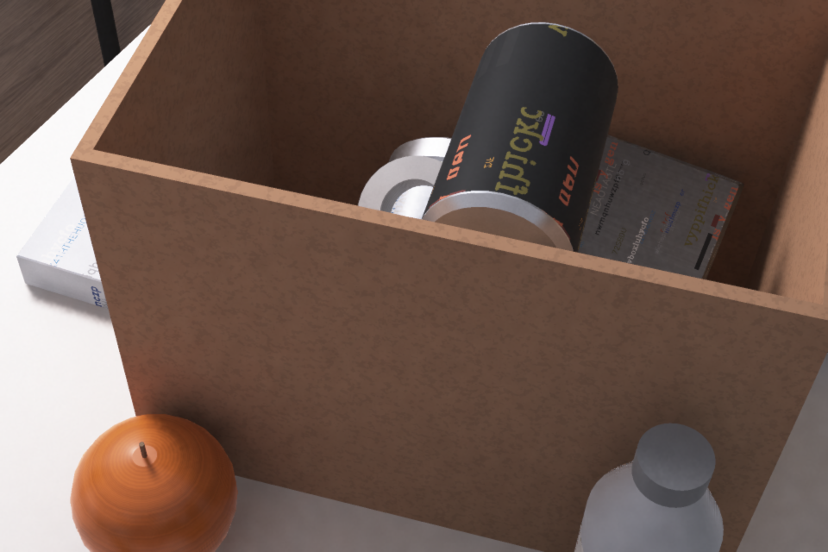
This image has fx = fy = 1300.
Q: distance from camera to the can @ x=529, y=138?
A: 534mm
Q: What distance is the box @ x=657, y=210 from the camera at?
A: 678mm
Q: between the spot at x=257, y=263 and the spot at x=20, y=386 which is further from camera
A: the spot at x=20, y=386
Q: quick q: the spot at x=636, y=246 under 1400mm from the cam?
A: yep
